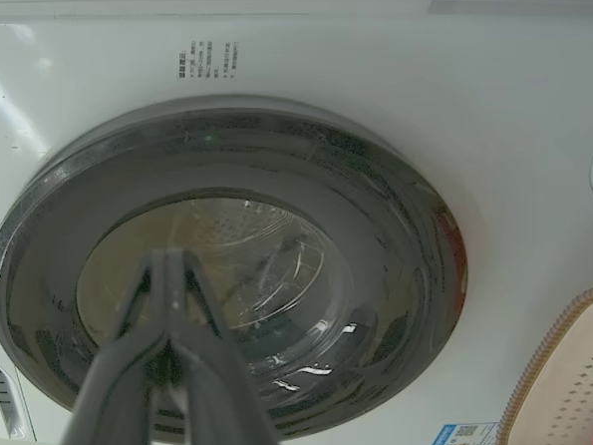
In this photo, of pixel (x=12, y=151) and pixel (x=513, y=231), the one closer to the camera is pixel (x=12, y=151).
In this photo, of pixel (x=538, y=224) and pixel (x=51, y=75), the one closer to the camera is pixel (x=51, y=75).
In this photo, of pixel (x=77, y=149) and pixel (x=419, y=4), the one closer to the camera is pixel (x=77, y=149).
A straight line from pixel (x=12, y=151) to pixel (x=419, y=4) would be 35.8 cm long.
